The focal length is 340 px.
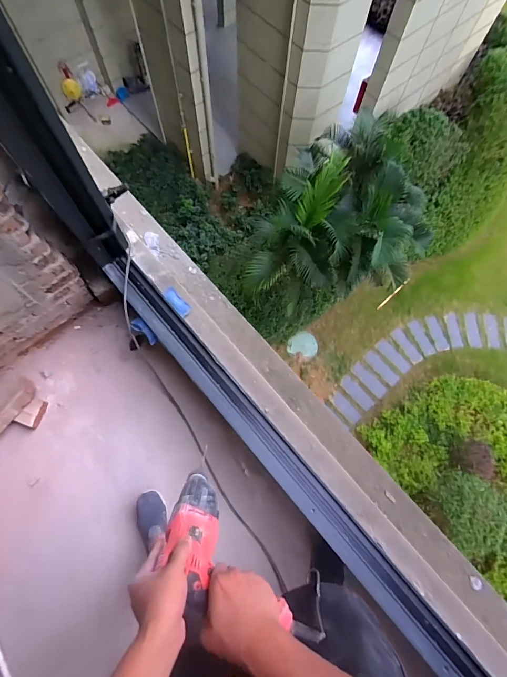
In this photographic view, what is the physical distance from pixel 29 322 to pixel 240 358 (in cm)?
79.3

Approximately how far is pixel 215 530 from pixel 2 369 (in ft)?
4.006

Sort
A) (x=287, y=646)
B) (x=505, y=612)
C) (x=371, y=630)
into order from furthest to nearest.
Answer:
(x=505, y=612)
(x=371, y=630)
(x=287, y=646)

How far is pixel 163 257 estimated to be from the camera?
152.6 cm

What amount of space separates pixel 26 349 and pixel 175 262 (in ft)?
2.279

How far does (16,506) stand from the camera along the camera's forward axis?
1.253 meters

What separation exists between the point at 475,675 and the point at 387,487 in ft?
1.624

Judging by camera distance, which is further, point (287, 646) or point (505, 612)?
point (505, 612)

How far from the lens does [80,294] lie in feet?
4.411

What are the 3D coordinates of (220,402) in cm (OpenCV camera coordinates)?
(-11.1, 21.5, 114.6)

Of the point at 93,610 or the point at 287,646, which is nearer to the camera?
the point at 287,646

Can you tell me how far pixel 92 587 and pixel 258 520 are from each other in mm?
615

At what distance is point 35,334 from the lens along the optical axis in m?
1.342

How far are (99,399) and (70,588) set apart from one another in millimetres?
651

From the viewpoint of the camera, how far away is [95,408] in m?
1.379

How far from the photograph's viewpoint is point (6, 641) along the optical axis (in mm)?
1126

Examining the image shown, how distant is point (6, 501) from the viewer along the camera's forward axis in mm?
1251

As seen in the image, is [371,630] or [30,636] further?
[30,636]

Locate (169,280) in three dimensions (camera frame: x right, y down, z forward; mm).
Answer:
(-317, -218, 1291)

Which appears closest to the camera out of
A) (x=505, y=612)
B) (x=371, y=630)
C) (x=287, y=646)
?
(x=287, y=646)

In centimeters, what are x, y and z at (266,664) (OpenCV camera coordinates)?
(1.6, 39.5, 41.7)

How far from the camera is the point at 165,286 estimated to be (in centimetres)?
127.2

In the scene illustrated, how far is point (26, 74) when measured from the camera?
68.8cm
